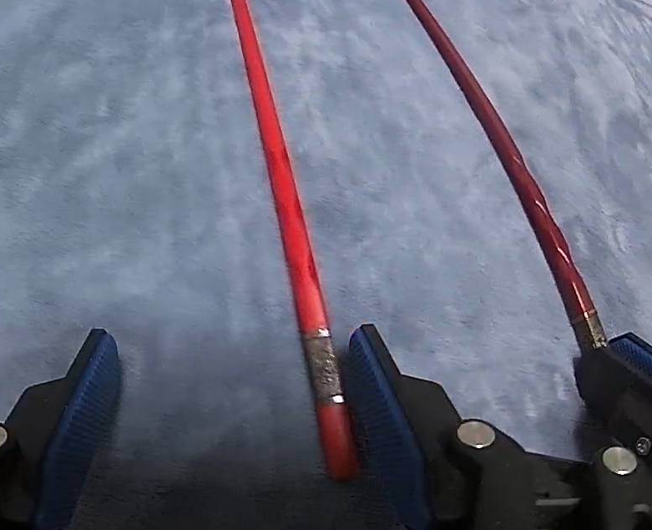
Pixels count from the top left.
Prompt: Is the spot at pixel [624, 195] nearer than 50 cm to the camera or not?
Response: Yes.

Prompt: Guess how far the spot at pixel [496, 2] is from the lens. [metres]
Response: 0.221 m.

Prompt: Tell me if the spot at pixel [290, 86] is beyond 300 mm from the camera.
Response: No.

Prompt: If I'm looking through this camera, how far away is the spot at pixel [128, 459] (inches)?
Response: 4.7 in.

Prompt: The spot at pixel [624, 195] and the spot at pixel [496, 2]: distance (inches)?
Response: 4.4 in.

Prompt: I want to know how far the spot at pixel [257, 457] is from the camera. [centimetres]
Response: 12.6 cm.

